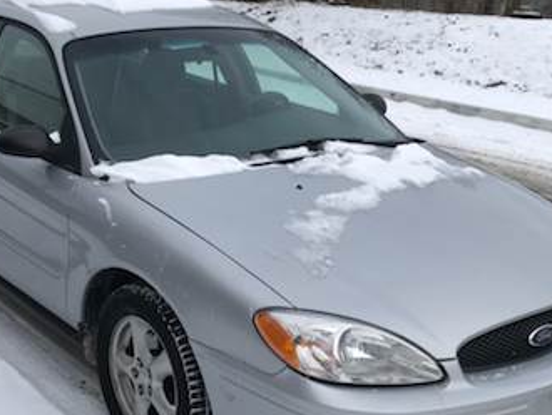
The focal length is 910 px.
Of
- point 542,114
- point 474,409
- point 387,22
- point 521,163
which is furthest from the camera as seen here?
point 387,22

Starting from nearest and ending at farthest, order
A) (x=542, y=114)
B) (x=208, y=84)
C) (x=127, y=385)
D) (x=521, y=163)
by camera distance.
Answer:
(x=127, y=385) < (x=208, y=84) < (x=521, y=163) < (x=542, y=114)

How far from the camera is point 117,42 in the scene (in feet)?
12.9

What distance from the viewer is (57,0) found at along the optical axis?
14.2 feet

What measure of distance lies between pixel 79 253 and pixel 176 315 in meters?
0.62

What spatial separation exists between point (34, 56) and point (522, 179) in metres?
5.07

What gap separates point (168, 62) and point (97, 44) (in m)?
0.31

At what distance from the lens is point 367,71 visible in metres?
15.1

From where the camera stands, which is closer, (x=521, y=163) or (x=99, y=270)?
(x=99, y=270)

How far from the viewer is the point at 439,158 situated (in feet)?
13.1

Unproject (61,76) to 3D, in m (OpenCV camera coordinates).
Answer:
(-0.88, -0.54, 3.76)

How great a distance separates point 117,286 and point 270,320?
84 cm

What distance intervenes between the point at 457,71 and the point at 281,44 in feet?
32.7

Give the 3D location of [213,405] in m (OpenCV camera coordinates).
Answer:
(-0.20, 0.63, 2.85)

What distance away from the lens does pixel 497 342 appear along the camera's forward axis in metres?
2.79

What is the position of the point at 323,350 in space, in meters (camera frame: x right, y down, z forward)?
(0.14, 0.41, 2.62)

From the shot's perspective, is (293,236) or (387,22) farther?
(387,22)

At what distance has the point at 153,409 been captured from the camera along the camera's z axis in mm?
3153

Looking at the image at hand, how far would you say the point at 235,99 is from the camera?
4040mm

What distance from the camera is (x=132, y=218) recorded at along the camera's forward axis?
315 centimetres

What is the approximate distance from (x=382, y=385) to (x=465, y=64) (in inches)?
482

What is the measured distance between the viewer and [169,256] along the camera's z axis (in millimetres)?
2952

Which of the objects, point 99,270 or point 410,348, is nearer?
point 410,348
